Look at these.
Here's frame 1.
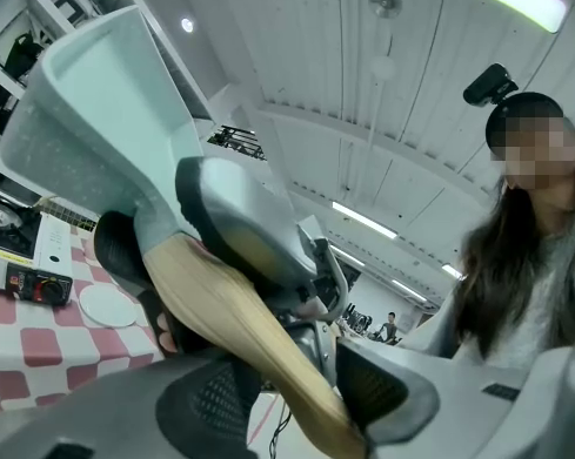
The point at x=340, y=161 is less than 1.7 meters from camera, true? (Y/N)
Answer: N
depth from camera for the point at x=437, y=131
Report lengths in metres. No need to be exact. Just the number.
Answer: 1.3
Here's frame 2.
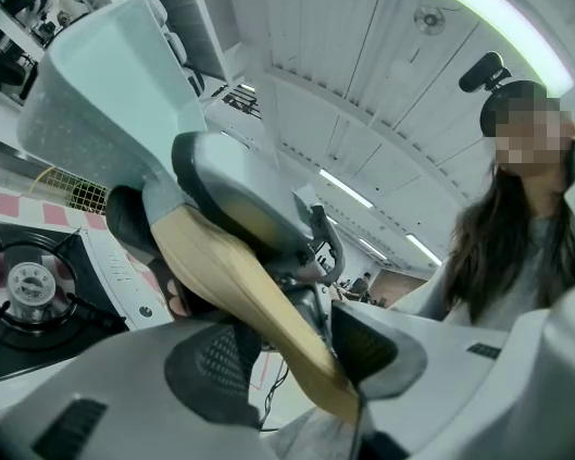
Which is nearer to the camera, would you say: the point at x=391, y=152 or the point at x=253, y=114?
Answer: point at x=391, y=152
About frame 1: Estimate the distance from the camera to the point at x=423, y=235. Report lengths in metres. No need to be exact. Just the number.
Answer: 2.7
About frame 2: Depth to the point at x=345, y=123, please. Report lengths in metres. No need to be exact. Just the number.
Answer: 2.1
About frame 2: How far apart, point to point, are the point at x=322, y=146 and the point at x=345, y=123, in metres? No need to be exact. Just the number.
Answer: 0.9
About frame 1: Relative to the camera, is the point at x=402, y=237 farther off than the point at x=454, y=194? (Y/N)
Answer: Y
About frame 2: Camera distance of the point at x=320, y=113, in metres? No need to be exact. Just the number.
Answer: 2.2
